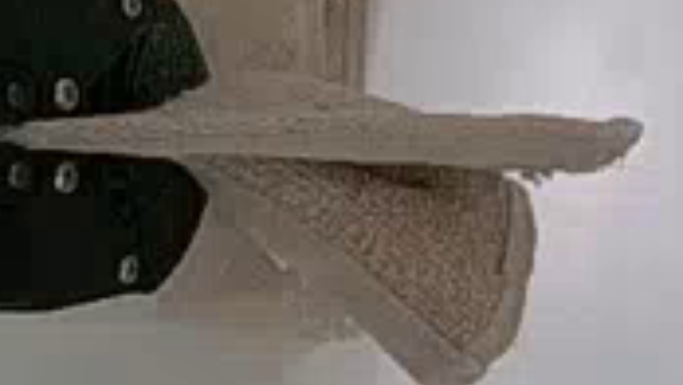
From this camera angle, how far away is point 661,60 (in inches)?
17.79

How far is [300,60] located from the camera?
34.3 centimetres

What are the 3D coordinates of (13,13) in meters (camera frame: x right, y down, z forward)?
(-0.059, -0.033, 0.169)

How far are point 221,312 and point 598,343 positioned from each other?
17.1 centimetres

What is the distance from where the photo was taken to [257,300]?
0.314 meters

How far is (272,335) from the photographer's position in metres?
0.326

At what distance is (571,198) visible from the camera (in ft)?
1.305

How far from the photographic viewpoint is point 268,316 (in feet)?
1.040

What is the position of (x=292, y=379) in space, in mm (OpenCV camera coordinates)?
(-16, 68, 325)

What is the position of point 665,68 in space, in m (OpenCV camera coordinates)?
(0.181, -0.069, 0.451)

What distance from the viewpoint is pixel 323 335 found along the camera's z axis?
32.7 cm

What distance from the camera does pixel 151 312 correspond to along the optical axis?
31.4 centimetres

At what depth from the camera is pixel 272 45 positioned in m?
0.342
